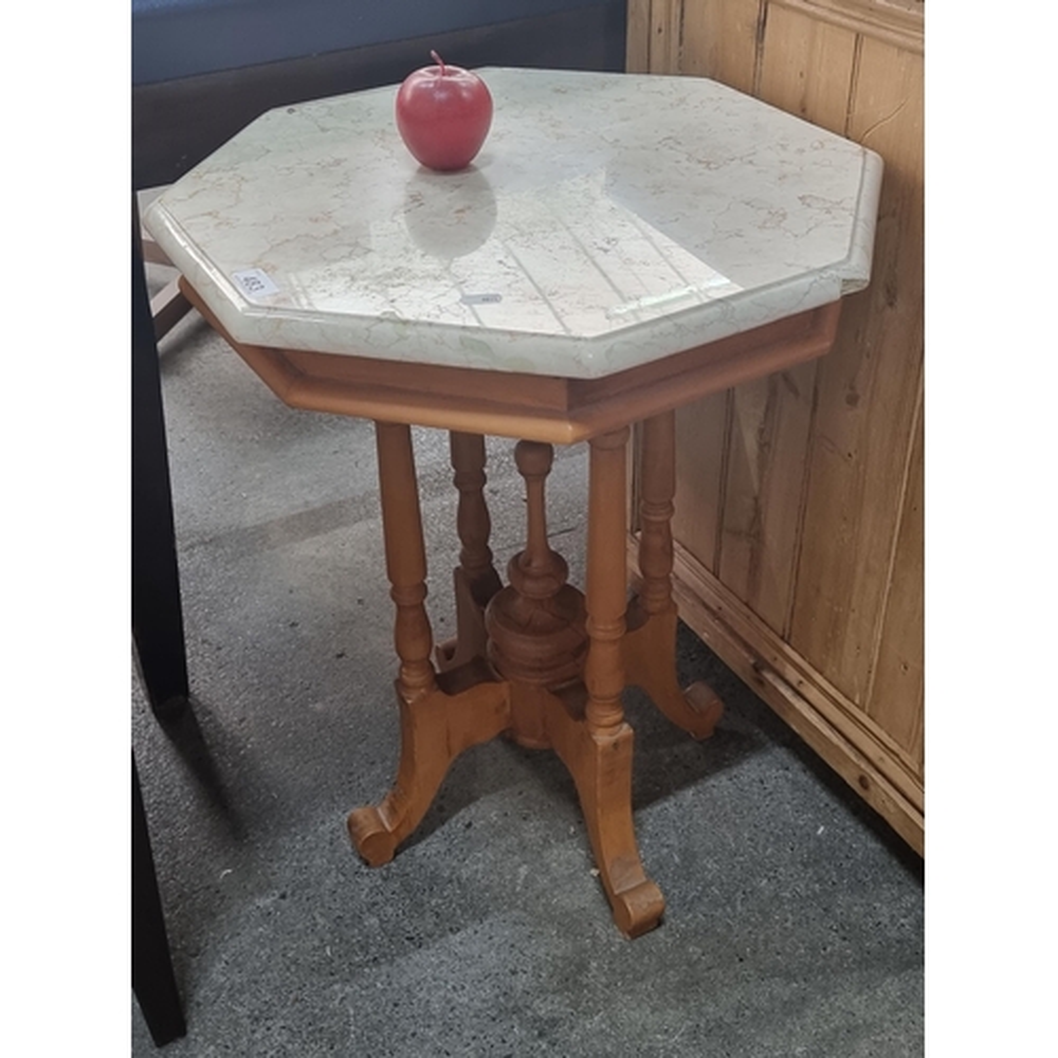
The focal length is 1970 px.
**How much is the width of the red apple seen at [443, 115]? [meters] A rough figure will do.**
Just about 0.08 m.

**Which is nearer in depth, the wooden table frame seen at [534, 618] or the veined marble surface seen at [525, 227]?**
The closer one is the veined marble surface.

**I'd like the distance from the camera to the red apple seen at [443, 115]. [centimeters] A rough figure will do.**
About 157 cm from the camera.

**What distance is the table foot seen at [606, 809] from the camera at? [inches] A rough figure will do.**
Estimated at 69 in.

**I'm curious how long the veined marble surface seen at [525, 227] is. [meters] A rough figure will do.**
Looks like 0.56 m.

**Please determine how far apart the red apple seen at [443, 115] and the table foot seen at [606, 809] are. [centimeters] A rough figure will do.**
Roughly 63 cm in a straight line.

